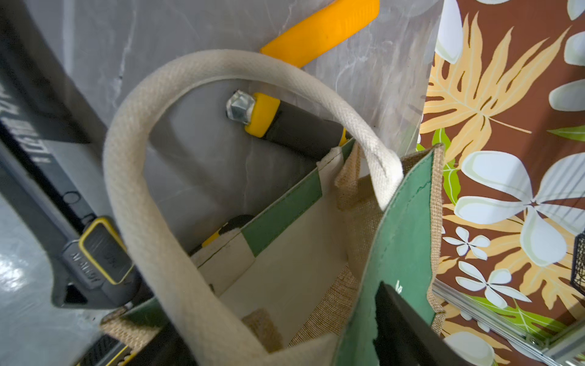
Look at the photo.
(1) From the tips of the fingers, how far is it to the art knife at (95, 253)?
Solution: Around 9.4 centimetres.
